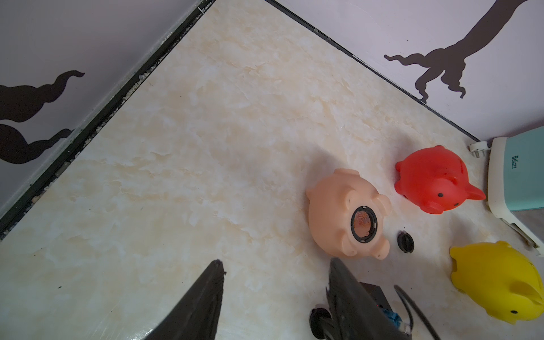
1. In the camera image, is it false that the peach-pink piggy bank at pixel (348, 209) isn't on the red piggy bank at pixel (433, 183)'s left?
Yes.
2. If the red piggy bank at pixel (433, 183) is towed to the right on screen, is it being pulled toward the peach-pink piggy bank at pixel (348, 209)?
No.
